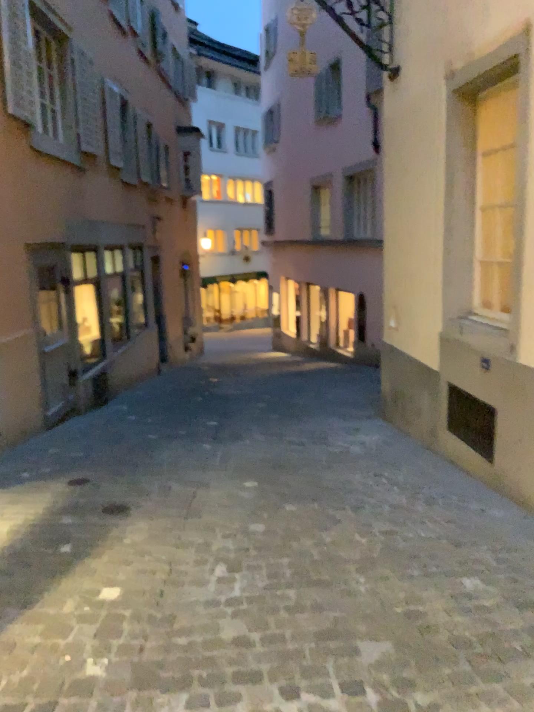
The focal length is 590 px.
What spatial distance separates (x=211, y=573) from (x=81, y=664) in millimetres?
841

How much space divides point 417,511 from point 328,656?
5.20ft

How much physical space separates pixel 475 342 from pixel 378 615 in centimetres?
226

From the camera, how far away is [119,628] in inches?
95.1

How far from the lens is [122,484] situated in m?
4.45

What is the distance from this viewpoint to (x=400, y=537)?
10.7ft

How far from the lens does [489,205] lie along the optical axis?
4.38 meters

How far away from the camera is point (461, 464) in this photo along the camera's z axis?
4.44 meters

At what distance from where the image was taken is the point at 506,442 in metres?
3.73

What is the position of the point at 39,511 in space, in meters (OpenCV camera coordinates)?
(-1.47, 1.06, 3.84)

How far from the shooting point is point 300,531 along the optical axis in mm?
3395

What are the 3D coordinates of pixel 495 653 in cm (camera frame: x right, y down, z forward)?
(83, 111, 215)

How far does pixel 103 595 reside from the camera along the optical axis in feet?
8.84

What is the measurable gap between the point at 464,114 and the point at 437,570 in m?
3.38

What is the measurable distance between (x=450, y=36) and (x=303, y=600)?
13.4ft

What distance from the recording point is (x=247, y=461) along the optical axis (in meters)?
4.99

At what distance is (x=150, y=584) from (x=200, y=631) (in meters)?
0.49

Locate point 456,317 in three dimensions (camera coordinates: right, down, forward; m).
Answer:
(1.50, -0.25, 4.69)
